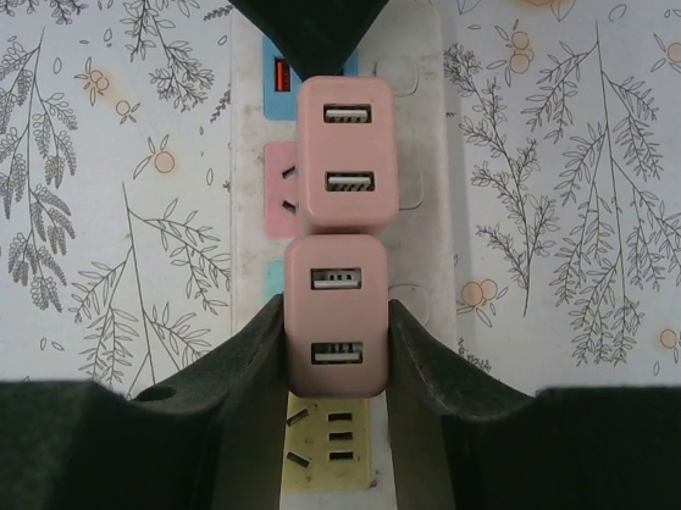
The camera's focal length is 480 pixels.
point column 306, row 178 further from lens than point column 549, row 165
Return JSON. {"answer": false}
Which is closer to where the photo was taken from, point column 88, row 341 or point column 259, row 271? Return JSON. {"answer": "point column 259, row 271"}
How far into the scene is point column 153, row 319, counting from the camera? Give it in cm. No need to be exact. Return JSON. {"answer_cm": 19}
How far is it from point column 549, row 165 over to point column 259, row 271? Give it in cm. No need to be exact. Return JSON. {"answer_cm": 14}
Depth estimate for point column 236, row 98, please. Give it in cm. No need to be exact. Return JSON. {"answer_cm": 17}
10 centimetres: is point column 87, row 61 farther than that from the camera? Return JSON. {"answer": true}
